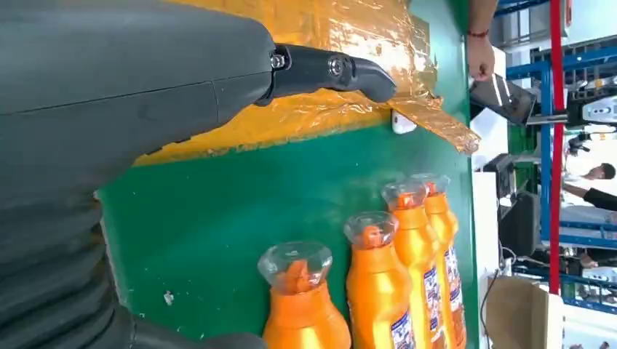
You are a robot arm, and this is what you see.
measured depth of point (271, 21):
279mm
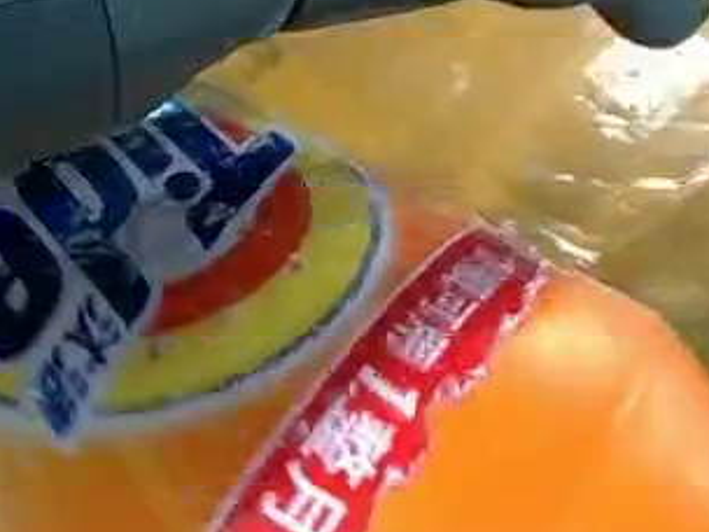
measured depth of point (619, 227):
207mm
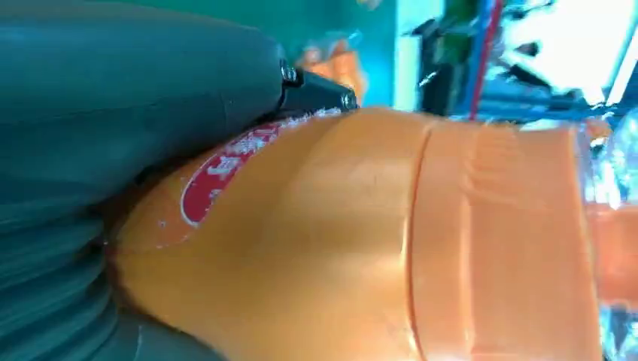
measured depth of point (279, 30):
406mm
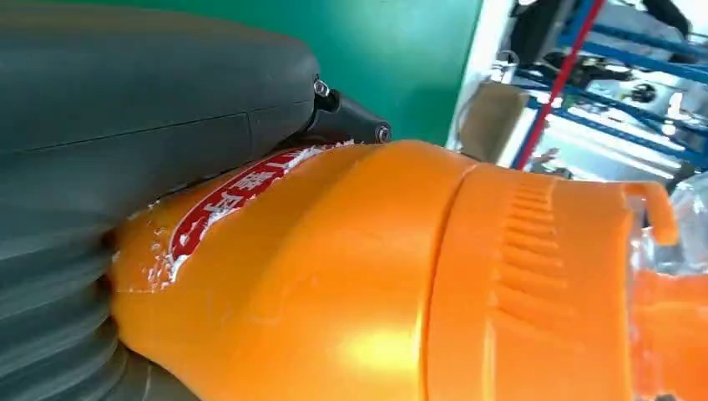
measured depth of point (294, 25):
339mm
